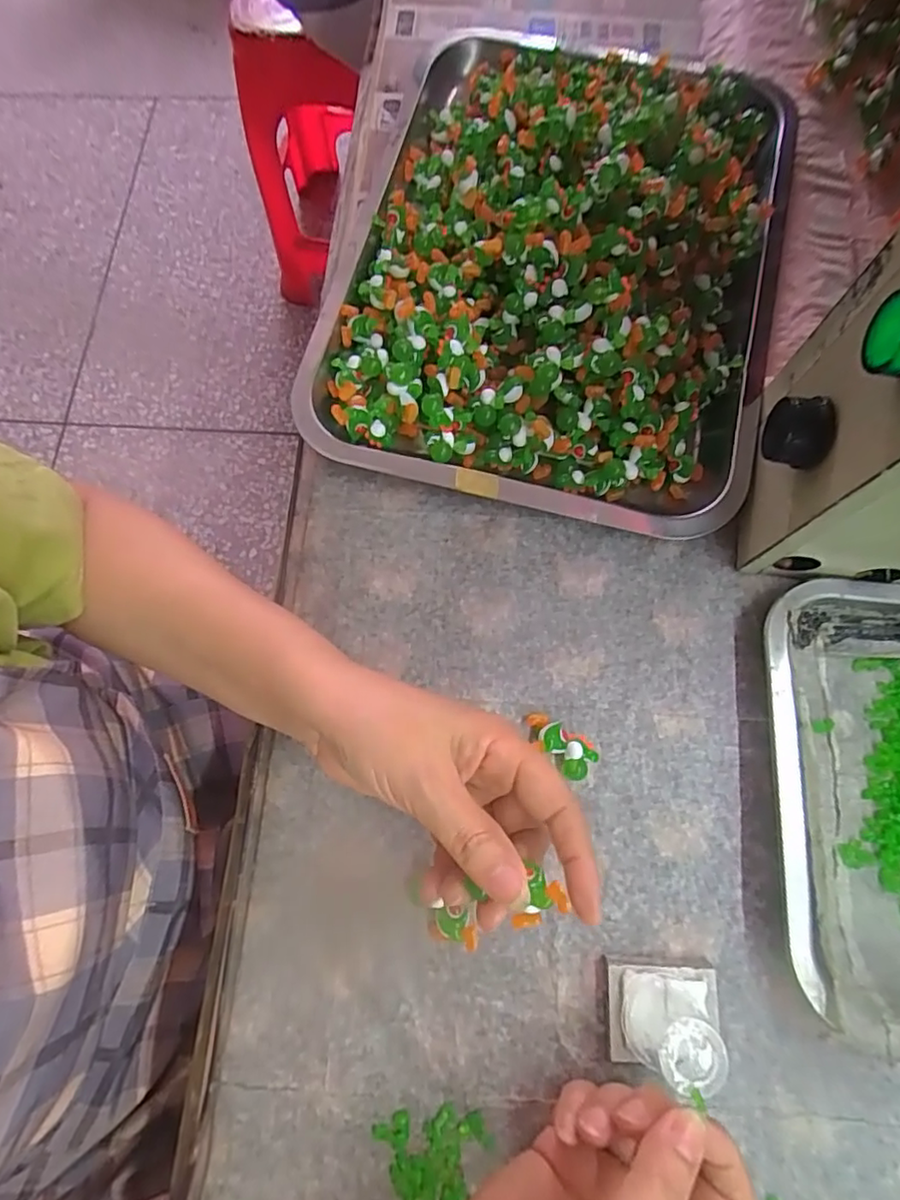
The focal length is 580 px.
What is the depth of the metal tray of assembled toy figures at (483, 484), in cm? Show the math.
Edges: (554, 38), (451, 489)
Real size ≈ 29.1 cm
Apparent size = sqrt((554 - 451)^2 + (489 - 38)^2) = 463 px
Depth = focal length * real size / apparent size = 580 * 29.1 / 463 = 36.5 cm
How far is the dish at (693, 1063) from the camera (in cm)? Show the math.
Edges: (686, 1016), (686, 1097)
Real size ≈ 3.2 cm
Apparent size = 1097 - 1016 = 81 px
Depth = focal length * real size / apparent size = 580 * 3.2 / 81 = 22.9 cm
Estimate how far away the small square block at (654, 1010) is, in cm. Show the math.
Edges: (606, 1012), (719, 1012)
Real size ≈ 5.2 cm
Apparent size = 719 - 606 = 113 px
Depth = focal length * real size / apparent size = 580 * 5.2 / 113 = 26.7 cm
